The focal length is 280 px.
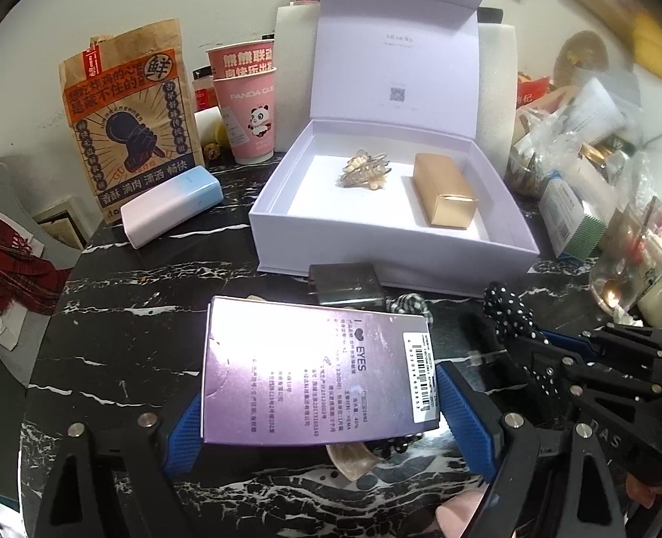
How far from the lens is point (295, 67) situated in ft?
1.018

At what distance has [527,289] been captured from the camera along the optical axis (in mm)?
220

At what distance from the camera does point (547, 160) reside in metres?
0.264

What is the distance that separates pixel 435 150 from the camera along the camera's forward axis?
33.7 cm

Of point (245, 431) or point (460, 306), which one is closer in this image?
point (245, 431)

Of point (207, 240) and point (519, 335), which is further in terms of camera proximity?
point (207, 240)

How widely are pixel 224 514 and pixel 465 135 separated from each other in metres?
0.454

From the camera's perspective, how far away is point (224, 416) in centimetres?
7.3

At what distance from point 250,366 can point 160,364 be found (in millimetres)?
137

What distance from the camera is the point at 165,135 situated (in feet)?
0.862

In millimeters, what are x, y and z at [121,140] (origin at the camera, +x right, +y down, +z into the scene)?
(-242, -155, 232)

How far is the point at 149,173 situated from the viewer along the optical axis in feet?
0.914

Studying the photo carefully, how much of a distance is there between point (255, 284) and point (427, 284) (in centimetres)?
13.8

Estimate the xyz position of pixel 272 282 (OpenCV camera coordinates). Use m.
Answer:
(-0.047, 0.011, 0.224)

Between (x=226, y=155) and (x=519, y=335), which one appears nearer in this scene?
(x=519, y=335)

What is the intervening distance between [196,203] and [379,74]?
0.278 meters

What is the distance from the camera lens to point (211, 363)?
0.262 feet

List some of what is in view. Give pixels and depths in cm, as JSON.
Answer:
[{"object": "shiny purple carton", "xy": [311, 368], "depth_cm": 9.0}, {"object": "paper snack bag", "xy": [134, 118], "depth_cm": 22.7}, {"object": "box", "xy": [375, 250], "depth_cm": 19.6}, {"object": "dark smoky case", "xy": [345, 284], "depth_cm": 17.7}, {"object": "pink-blue case", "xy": [172, 204], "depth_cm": 25.6}, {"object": "black marble table", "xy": [147, 341], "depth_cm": 18.2}]
